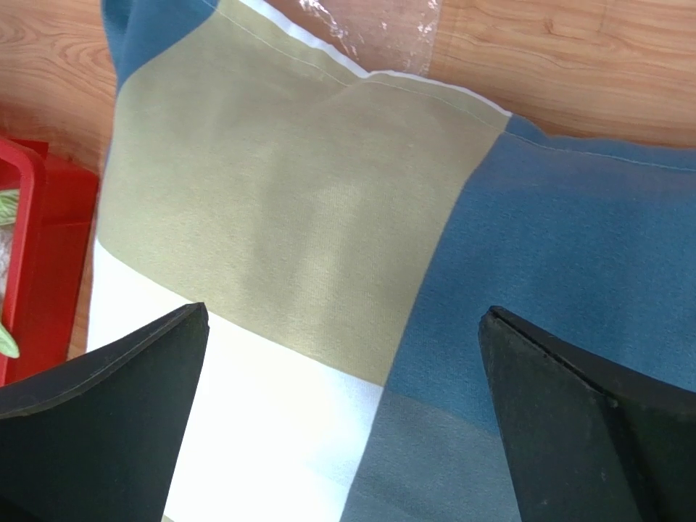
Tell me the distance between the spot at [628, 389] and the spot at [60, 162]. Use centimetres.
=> Close to 46.6 cm.
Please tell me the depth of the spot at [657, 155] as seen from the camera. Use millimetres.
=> Somewhere near 225 mm.
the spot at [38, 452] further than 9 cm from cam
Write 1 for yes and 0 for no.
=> 0
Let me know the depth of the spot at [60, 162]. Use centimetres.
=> It's about 41.3 cm away.
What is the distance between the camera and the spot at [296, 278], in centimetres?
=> Approximately 19.8 cm.
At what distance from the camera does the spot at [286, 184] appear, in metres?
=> 0.207 m.
